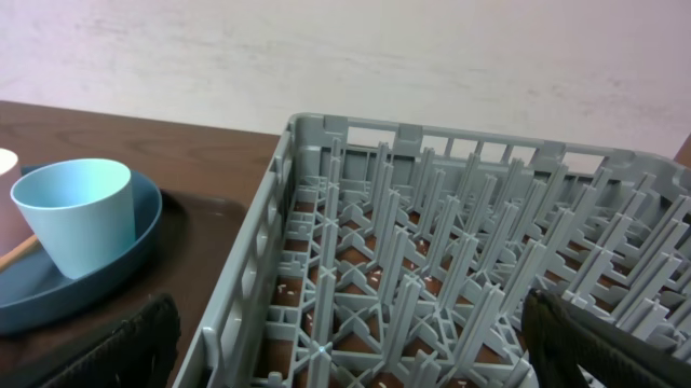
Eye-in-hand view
Query: Need to know: does aligning with the blue cup at (79,216) require a leftward move of the jaws?
Result: yes
Query: Moving forward 0.063 metres along where it's aimed, does the hand stay short of the blue cup at (79,216)?
Result: yes
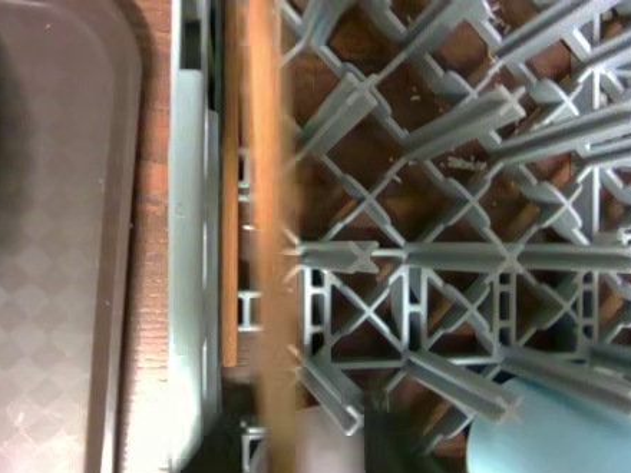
Query: Need to know: does aligning with the blue cup require a leftward move of the jaws?
Result: no
Query: Moving forward 0.11 metres along where it's aimed, does the hand stay short of the blurred wooden chopstick?
Result: no
